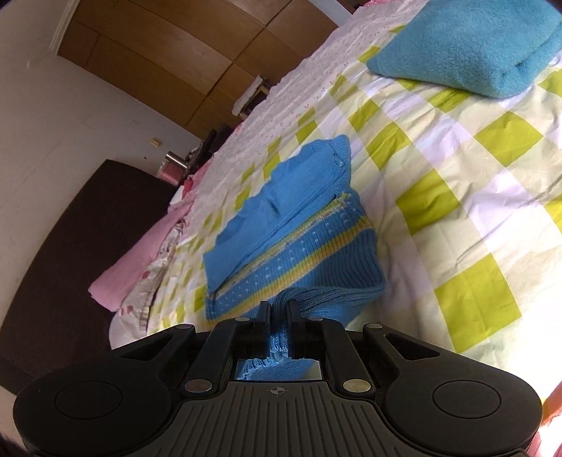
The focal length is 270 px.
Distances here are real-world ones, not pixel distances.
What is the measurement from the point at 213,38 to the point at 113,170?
1.388m

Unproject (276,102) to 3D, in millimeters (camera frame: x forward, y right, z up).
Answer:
(995, -19, 503)

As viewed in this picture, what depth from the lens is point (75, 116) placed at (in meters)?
1.589

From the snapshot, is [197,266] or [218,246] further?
[197,266]

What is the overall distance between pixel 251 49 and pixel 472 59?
2279mm

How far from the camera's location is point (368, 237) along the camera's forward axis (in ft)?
0.887

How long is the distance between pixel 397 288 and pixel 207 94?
2537 millimetres

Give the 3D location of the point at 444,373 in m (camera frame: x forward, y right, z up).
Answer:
(0.051, 0.041, -0.036)

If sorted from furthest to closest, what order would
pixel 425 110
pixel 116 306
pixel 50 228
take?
pixel 50 228 → pixel 116 306 → pixel 425 110

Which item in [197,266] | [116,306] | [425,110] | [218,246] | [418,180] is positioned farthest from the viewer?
[116,306]

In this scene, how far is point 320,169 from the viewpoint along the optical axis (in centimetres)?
37.8

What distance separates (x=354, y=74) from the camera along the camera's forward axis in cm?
51.3

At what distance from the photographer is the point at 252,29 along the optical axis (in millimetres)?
1820

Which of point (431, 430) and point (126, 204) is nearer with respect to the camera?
point (431, 430)

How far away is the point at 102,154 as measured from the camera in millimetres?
1636

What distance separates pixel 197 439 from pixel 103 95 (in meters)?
2.840

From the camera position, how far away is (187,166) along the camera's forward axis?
179.9 centimetres

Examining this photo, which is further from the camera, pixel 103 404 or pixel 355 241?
pixel 355 241

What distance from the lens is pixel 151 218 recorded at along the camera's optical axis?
1.522 meters

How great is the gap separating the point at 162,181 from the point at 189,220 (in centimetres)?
78.8

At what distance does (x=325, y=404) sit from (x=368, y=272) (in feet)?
0.658

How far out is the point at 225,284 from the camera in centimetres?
46.2

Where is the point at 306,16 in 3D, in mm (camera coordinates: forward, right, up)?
(1738, 213, 1780)
